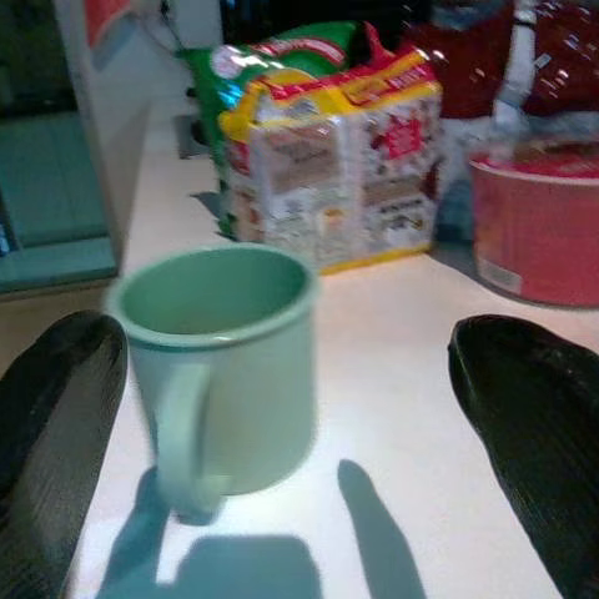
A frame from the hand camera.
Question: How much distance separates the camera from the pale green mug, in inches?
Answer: 6.6 in.

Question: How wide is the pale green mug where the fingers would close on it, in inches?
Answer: 2.7 in.

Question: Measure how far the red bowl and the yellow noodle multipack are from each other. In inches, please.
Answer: 5.2 in.

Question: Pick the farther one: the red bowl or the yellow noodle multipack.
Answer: The yellow noodle multipack.

